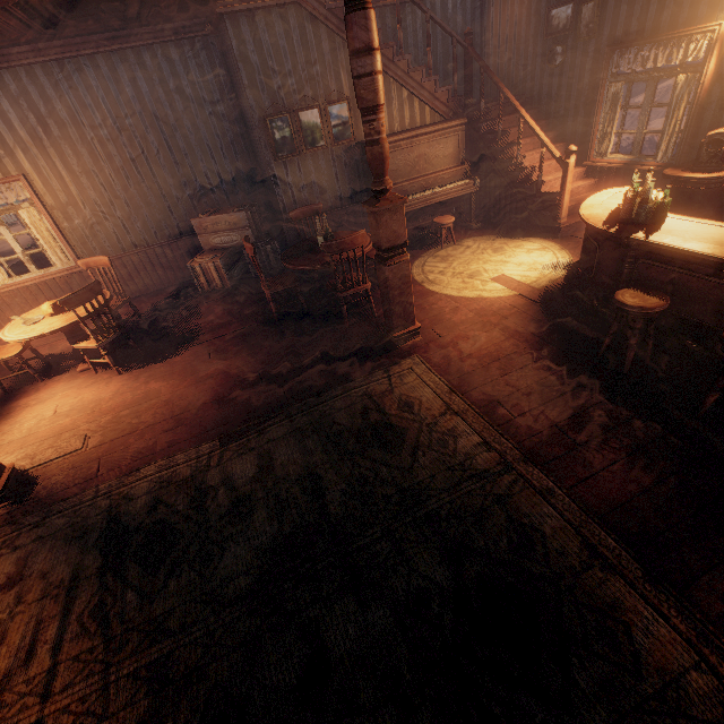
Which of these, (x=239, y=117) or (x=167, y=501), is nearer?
(x=167, y=501)

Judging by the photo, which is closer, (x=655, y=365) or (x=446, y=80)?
(x=655, y=365)

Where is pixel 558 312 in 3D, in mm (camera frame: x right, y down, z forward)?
(2391, -600, 4410)

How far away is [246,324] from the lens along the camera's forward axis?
5605 millimetres

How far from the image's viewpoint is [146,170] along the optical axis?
664 centimetres

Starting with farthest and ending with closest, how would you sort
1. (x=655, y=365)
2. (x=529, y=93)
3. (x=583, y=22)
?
(x=529, y=93) > (x=583, y=22) > (x=655, y=365)

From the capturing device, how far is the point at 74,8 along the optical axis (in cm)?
438

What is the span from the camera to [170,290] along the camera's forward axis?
7.50 m

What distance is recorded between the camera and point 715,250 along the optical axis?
9.85ft

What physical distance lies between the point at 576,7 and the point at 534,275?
15.2 feet

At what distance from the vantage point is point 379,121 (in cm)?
315

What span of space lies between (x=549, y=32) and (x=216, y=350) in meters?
7.84

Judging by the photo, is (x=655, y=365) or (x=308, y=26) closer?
(x=655, y=365)

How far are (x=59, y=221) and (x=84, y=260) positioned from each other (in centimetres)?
160

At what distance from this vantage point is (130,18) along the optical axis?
16.9 feet

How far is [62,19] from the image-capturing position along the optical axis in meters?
4.65

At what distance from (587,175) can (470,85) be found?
2763mm

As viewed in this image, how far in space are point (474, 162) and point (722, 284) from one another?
5.65 metres

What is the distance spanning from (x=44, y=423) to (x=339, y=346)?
12.3ft

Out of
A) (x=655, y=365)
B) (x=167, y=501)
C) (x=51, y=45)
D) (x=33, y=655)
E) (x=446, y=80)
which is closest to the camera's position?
(x=33, y=655)

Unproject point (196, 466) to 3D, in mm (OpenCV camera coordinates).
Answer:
(-1552, 980, 3391)

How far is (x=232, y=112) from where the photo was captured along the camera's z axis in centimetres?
671

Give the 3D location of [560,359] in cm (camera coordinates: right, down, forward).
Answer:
(205, -3, 374)
